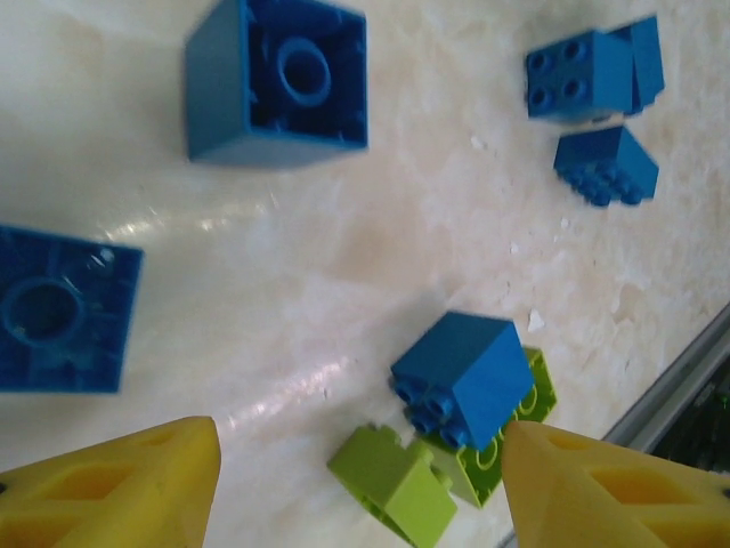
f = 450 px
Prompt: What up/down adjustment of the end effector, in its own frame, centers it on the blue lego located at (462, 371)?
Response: down: 24 millimeters

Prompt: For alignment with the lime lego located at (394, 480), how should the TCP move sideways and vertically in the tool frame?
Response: right: 10 millimeters and down: 46 millimeters

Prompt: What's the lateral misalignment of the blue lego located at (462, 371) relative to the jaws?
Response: right: 35 millimeters

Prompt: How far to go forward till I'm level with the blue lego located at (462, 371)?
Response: 55 millimeters

